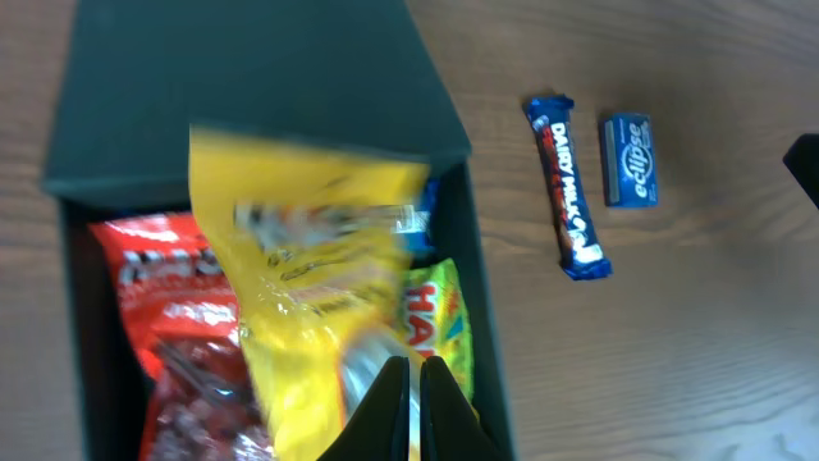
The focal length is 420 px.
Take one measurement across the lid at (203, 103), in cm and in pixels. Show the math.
True size ≈ 19.9 cm
Edge pixels: (60, 103), (451, 103)
Apparent size = 451 − 60 = 391 px
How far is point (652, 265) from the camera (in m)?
0.36
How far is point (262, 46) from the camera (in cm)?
24.6
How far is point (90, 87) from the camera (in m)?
0.21
